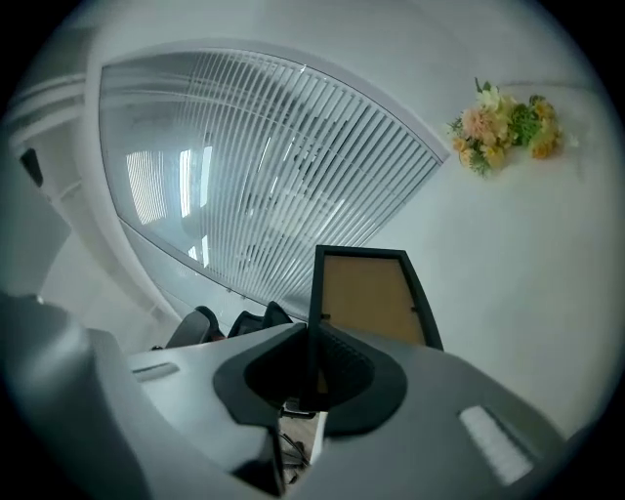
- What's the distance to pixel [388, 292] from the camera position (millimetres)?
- approximately 116 mm
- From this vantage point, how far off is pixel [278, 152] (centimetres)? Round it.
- approximately 37 cm
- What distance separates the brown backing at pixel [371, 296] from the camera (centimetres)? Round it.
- approximately 12 cm
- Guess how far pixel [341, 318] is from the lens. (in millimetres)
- approximately 108 mm
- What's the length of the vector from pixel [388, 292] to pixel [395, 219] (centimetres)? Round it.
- approximately 35 cm
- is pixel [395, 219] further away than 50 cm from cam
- nope
